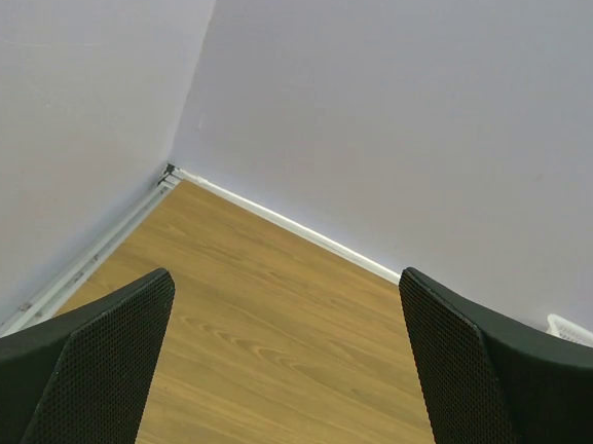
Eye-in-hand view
<question>Compare the depth of the spot at pixel [328, 359] and the spot at pixel [255, 423]; which is closer to the camera? Tell me briefly.</question>
<answer>The spot at pixel [255, 423], it seems.</answer>
<question>Which of these two is further from the camera: the spot at pixel [294, 83], the spot at pixel [38, 378]? Tell me briefly.</question>
<answer>It would be the spot at pixel [294, 83].</answer>
<question>The spot at pixel [100, 272] and the spot at pixel [354, 63]: which of them is farther from the lens? Tell me briefly.</question>
<answer>The farther one is the spot at pixel [354, 63].</answer>
<question>distance camera the spot at pixel [567, 115]
Tell me briefly.</question>
<answer>Somewhere near 0.659m.</answer>
